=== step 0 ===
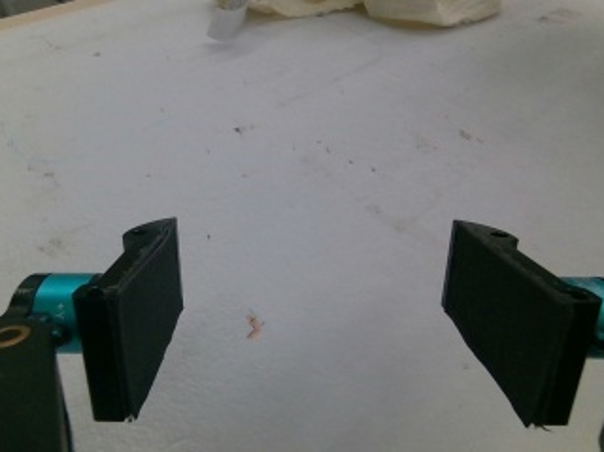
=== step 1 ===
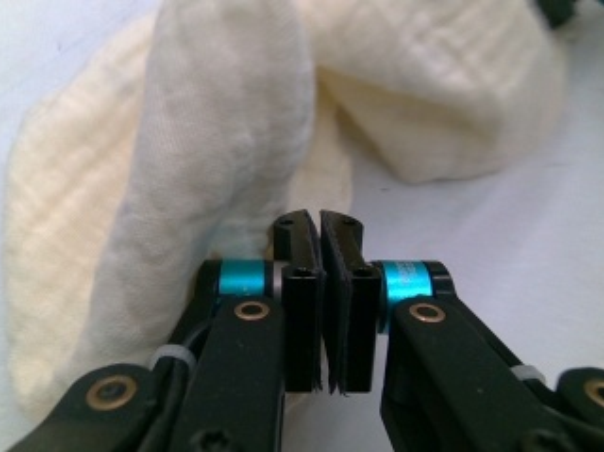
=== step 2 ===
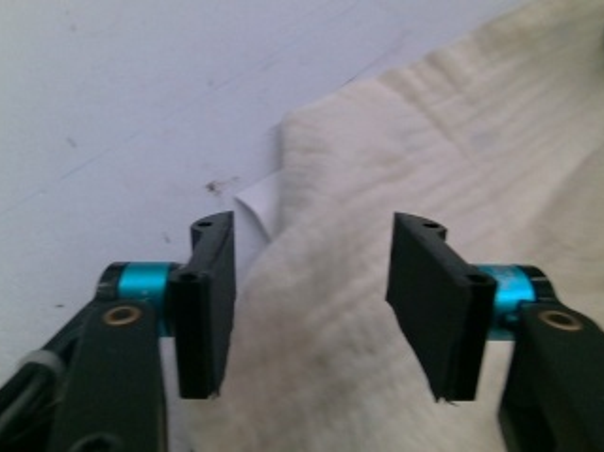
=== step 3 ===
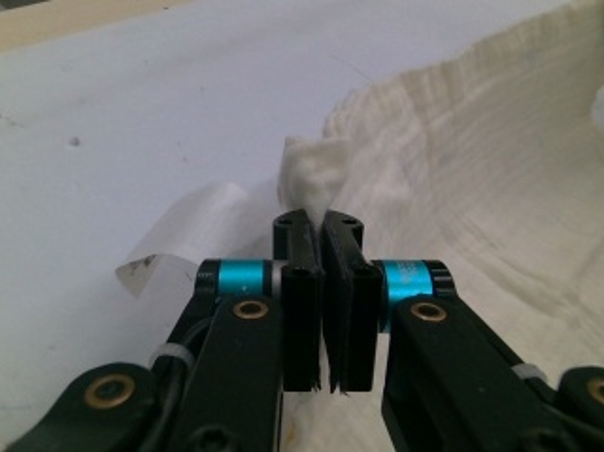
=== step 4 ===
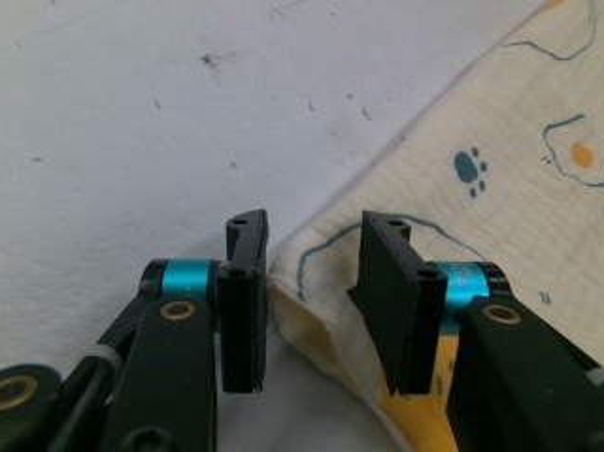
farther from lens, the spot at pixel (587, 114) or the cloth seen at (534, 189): The spot at pixel (587, 114)
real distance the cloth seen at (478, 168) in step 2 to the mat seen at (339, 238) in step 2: 8.0 centimetres
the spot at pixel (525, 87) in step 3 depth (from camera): 22.6 centimetres
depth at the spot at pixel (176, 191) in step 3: 20.5 centimetres
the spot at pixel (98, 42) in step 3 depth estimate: 26.0 centimetres
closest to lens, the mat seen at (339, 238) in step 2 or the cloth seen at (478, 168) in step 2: The mat
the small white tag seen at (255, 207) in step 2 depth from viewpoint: 15.3 centimetres
